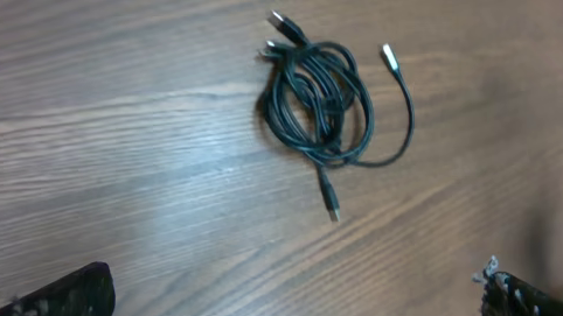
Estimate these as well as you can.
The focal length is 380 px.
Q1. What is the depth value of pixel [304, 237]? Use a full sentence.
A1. Pixel [304, 237] lies at roughly 38.4 cm from the camera.

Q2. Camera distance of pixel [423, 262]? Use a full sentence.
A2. The estimated depth of pixel [423, 262] from the camera is 42.7 cm.

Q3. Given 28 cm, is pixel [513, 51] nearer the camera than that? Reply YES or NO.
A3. NO

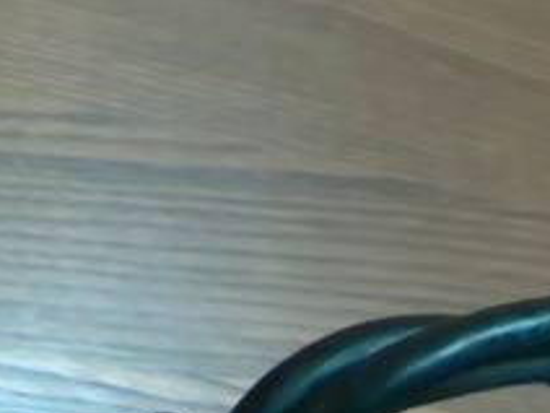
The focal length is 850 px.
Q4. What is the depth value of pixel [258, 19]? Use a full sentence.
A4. Pixel [258, 19] lies at roughly 46.2 cm from the camera.

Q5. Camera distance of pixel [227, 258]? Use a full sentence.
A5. The estimated depth of pixel [227, 258] from the camera is 40.2 cm.

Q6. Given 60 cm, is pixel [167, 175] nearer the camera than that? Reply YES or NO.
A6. YES

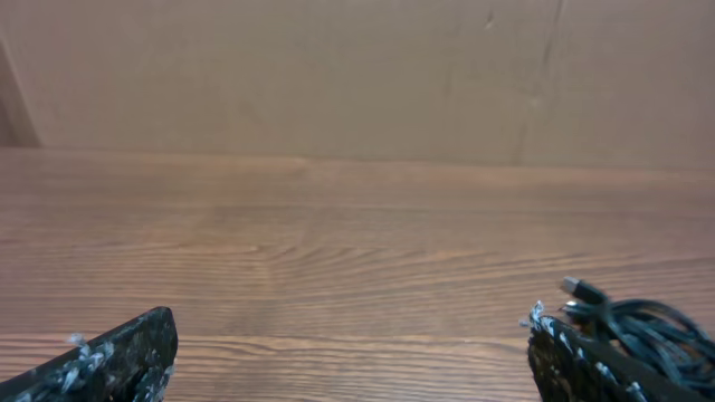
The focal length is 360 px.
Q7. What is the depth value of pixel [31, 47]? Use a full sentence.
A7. Pixel [31, 47] lies at roughly 53.2 cm from the camera.

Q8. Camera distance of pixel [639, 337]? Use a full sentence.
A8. The estimated depth of pixel [639, 337] from the camera is 28.0 cm.

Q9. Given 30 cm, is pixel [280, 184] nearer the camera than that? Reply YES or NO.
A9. NO

